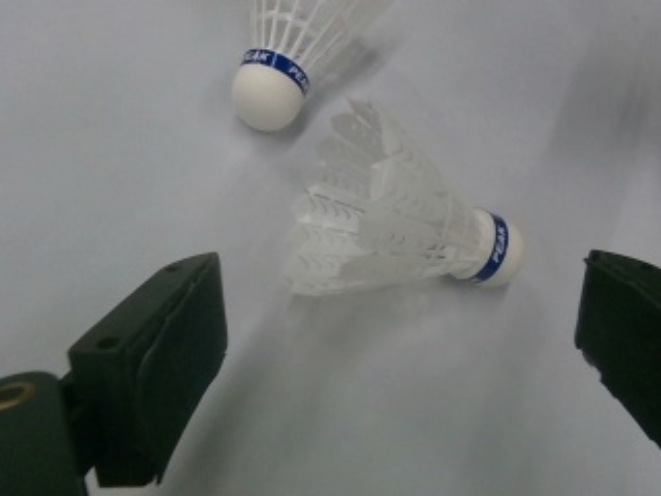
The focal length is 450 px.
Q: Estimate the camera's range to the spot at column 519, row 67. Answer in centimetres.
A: 23.2 centimetres.
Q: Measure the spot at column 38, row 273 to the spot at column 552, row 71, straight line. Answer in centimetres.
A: The distance is about 25.3 centimetres.
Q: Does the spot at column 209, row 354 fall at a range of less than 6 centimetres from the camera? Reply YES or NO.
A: NO
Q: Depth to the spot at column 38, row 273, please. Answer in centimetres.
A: The spot at column 38, row 273 sits about 13.9 centimetres away.
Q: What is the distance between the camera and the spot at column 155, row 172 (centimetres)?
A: 16.2 centimetres from the camera.
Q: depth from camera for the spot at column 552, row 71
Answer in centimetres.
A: It's 23.6 centimetres away.
